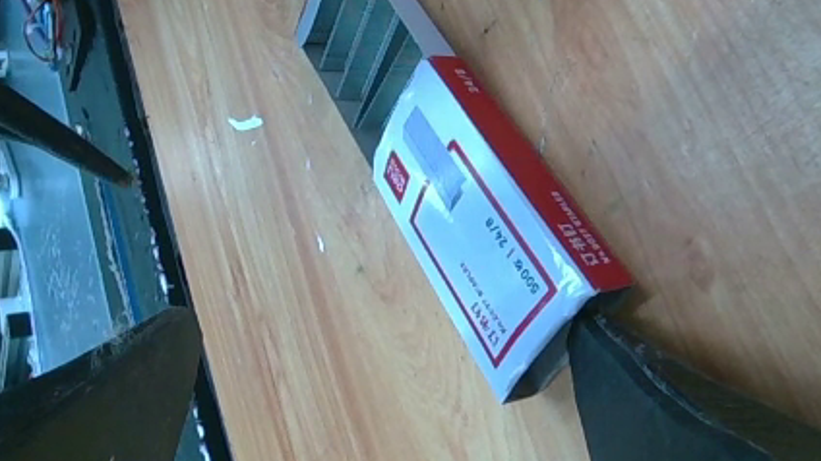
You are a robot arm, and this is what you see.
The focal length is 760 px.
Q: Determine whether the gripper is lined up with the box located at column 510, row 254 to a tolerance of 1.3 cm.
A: No
